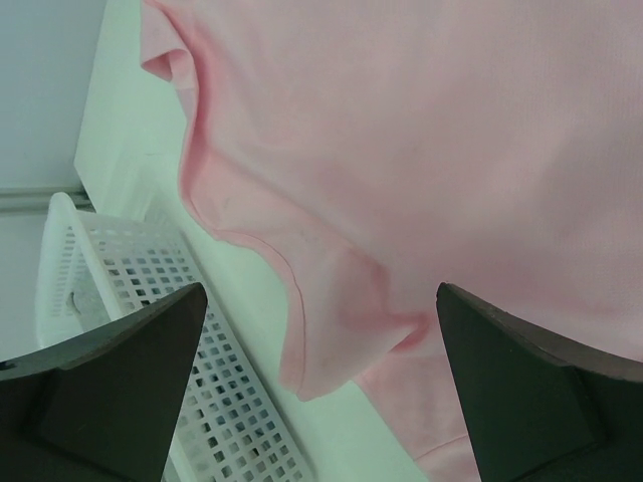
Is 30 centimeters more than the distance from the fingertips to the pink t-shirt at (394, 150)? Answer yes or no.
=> yes
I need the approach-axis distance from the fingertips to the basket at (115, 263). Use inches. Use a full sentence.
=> The basket at (115, 263) lies ahead of the gripper tips, along the gripper axis, by 3.9 inches.
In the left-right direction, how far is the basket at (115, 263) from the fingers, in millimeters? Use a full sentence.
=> The side-to-side move that centers the gripper on the basket at (115, 263) is 159 millimeters left.
